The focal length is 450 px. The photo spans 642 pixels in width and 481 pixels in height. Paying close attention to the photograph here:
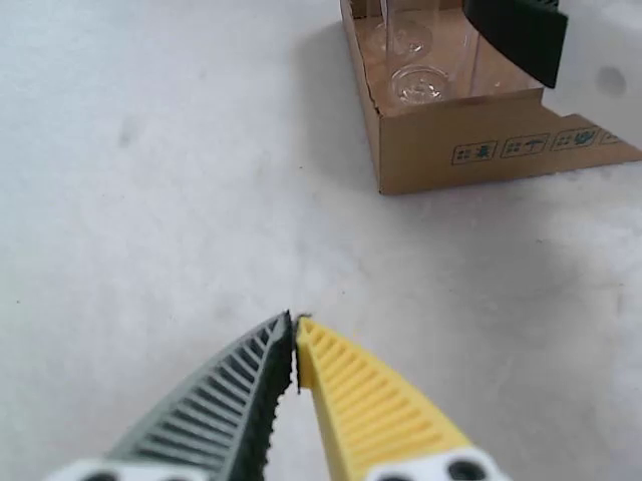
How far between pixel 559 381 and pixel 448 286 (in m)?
0.05

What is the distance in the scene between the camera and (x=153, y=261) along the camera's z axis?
21.2 centimetres

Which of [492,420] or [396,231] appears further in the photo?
[396,231]

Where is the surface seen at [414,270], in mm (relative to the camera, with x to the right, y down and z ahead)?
(40, 13, 197)

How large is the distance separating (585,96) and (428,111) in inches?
2.33

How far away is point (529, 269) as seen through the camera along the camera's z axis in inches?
7.56

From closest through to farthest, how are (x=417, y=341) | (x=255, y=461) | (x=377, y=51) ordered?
(x=255, y=461)
(x=417, y=341)
(x=377, y=51)

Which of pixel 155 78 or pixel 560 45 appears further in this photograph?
pixel 155 78

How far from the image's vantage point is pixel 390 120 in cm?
18.3

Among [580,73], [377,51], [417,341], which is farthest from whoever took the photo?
[377,51]

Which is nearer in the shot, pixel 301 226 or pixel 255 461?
pixel 255 461

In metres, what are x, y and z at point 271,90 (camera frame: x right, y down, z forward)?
(-0.030, -0.089, 0.268)

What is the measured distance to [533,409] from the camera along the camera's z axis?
164mm

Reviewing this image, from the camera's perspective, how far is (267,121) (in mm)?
254

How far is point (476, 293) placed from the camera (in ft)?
0.62

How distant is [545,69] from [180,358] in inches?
6.66

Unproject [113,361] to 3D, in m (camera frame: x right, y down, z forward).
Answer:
(-0.086, 0.050, 0.188)

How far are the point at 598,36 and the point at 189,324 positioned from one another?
175mm

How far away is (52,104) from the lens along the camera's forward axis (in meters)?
0.28

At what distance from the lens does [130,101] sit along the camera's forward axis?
0.904 ft

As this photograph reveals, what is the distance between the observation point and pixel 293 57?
282 millimetres

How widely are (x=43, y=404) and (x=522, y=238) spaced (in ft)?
0.69

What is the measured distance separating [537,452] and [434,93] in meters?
0.18
